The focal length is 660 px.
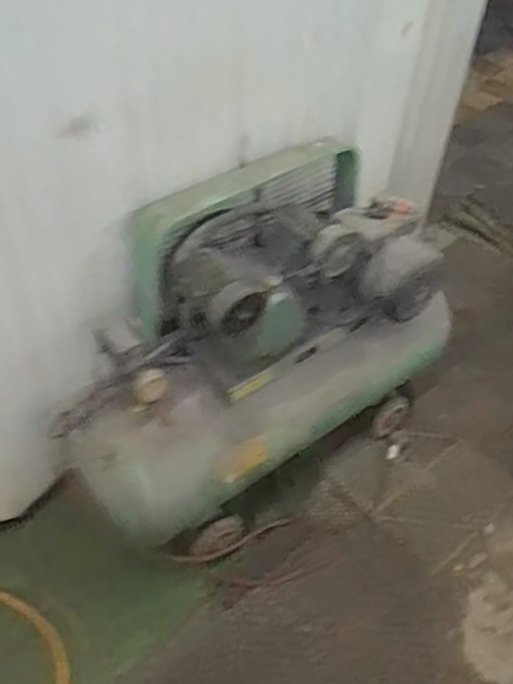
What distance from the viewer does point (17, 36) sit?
0.804 metres

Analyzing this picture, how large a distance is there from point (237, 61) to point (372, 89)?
45.0cm

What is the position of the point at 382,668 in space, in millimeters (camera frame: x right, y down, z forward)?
(264, 683, 1393)

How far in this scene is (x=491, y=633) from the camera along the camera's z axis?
1.499 metres

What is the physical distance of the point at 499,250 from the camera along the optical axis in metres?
2.394

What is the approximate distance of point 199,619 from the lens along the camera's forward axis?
4.846ft

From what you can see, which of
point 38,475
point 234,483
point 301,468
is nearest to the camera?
point 234,483

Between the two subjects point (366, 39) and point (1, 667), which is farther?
point (366, 39)

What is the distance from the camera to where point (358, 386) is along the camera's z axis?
148.2 cm

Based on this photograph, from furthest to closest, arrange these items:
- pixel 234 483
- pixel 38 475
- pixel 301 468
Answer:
pixel 301 468 > pixel 38 475 > pixel 234 483

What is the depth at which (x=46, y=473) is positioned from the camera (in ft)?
5.067

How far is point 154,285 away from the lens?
1.365 metres

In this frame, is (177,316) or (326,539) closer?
(177,316)

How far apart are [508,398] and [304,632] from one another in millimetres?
975

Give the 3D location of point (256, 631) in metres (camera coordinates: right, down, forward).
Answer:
(-0.001, 0.634, 1.450)

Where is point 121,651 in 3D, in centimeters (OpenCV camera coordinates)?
(-29.4, 67.2, 143.5)

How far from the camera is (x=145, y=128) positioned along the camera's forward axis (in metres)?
1.336

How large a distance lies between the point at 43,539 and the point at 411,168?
1407mm

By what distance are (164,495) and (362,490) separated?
60.3 cm

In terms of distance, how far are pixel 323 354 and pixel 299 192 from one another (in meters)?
0.370

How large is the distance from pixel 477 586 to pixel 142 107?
1.313 m

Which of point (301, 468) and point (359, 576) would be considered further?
point (301, 468)

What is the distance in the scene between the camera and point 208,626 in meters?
1.466
